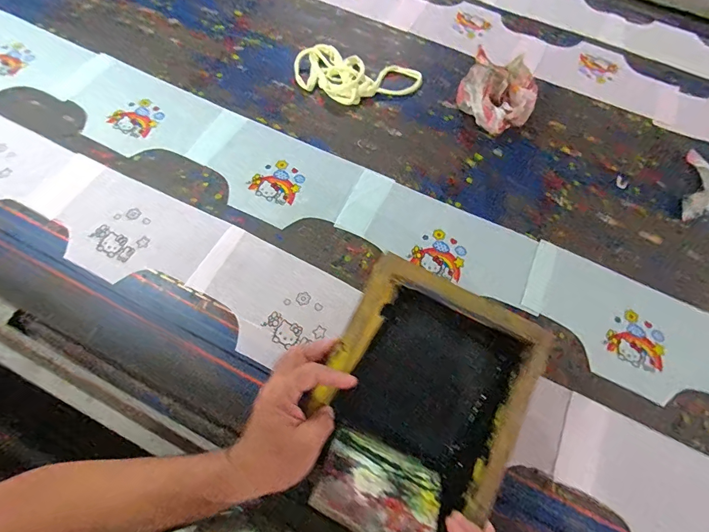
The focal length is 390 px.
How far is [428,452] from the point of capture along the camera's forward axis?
1.519 ft

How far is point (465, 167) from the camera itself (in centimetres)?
66.6

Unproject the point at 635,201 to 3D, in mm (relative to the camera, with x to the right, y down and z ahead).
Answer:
(466, -107, 651)

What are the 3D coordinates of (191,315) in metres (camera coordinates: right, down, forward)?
(-0.222, 0.067, 0.534)

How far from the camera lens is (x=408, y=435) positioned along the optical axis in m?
0.472

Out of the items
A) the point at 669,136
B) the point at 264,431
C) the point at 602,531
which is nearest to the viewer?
the point at 264,431

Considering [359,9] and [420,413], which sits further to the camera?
[359,9]

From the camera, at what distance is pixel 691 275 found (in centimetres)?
60.2

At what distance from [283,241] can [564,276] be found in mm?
421

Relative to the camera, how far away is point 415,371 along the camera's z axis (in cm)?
49.2

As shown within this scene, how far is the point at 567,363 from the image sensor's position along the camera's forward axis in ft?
1.732

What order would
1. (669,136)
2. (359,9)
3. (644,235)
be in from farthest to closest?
(359,9) → (669,136) → (644,235)

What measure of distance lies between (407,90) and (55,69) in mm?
655

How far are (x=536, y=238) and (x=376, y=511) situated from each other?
44.5cm

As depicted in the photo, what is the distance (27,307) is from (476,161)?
2.350ft

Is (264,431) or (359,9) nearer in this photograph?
(264,431)

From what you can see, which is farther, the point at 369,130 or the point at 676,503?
the point at 369,130

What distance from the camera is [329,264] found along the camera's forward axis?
565 mm

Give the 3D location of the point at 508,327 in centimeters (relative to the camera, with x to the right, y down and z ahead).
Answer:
(18.8, 7.5, 48.1)

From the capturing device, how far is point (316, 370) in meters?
0.409

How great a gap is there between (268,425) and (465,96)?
618 mm

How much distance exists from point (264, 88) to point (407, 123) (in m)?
0.271

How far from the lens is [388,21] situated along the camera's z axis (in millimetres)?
828
